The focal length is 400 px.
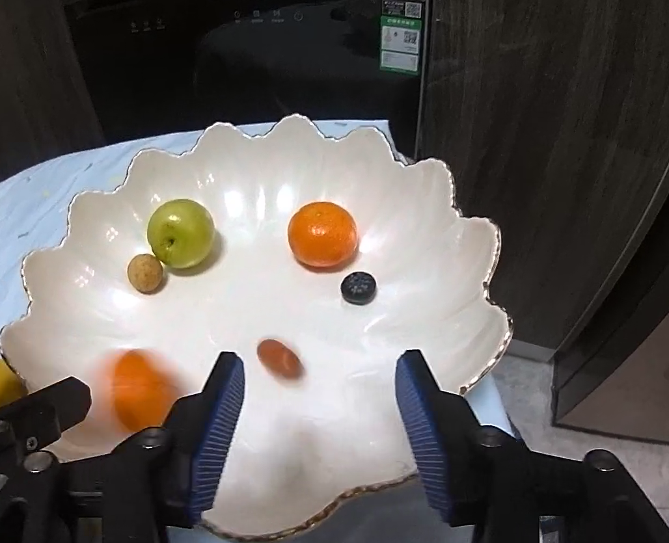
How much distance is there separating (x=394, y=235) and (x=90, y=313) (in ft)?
0.696

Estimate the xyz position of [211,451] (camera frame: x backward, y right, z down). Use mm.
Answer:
(-82, -27, 41)

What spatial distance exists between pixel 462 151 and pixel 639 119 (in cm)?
22.7

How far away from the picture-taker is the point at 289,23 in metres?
0.402

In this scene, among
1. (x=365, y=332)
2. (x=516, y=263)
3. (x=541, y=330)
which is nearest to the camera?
(x=365, y=332)

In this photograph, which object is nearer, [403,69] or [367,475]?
[367,475]

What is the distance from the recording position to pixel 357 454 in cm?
17.5

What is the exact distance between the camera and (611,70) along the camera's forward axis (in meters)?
0.305

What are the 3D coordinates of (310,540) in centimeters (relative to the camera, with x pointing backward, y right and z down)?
(-16.4, -1.1, 13.2)

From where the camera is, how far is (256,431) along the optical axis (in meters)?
0.198

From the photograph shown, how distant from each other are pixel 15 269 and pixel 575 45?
590 millimetres

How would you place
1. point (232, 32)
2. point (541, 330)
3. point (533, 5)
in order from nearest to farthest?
1. point (533, 5)
2. point (232, 32)
3. point (541, 330)

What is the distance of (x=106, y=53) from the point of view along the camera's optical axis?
0.508 metres

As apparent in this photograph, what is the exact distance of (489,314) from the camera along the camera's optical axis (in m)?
0.176

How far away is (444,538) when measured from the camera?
0.159 meters

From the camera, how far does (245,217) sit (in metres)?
0.298

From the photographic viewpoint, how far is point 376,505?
17.5 centimetres

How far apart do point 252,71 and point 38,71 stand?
1.383 feet

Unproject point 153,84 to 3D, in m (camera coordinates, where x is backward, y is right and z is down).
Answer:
(-0.535, -0.283, -0.293)

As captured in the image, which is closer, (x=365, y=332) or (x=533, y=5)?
(x=365, y=332)

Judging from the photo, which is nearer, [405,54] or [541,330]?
[405,54]

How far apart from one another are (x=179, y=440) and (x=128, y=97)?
0.672m

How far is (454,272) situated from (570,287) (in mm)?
444
